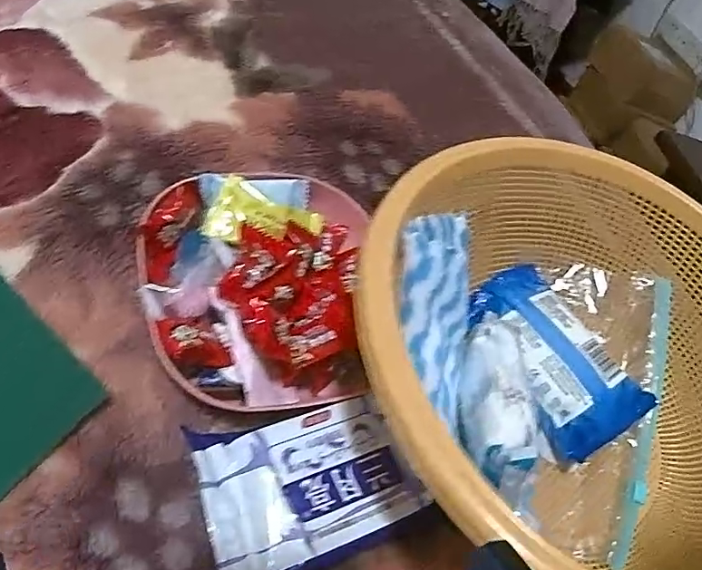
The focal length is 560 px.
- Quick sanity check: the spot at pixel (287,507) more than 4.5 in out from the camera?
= Yes.
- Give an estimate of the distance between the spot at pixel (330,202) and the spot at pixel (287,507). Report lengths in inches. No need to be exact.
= 7
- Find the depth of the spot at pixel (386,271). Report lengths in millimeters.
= 229
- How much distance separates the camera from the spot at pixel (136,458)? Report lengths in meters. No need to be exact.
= 0.23
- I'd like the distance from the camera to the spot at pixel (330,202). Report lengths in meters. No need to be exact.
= 0.34
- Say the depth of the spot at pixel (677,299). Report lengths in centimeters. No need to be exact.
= 33
